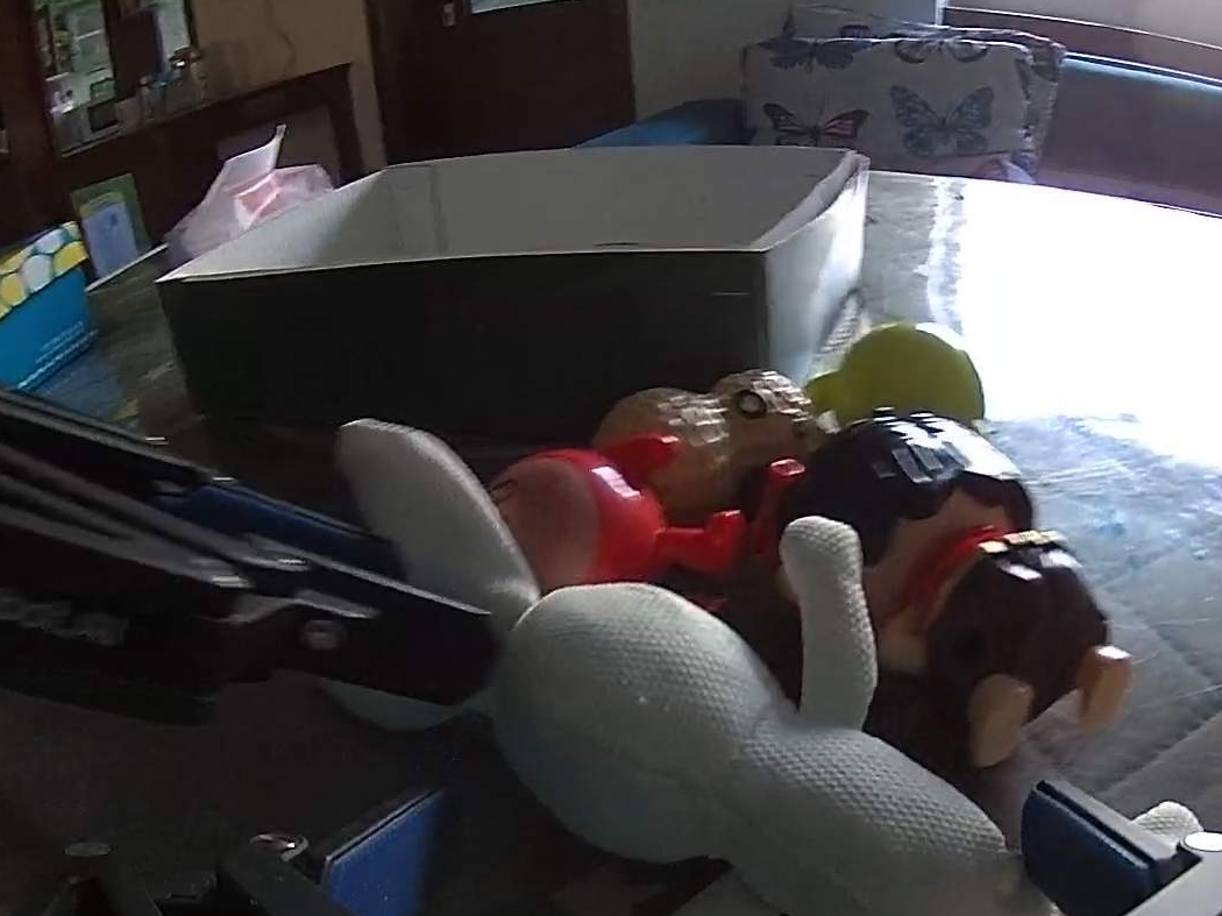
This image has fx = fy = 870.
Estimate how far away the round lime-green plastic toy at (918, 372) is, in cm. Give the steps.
True span ≈ 4.7 cm
Opposite edges: (822, 372), (978, 373)
Span in the image = √((978 - 822)² + (373 - 372)²) = 156 px
Depth = focal length × true span / span in the image = 870 × 4.7 / 156 = 26.2 cm
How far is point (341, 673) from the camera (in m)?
0.126
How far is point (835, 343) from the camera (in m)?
0.363
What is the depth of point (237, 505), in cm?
15.3
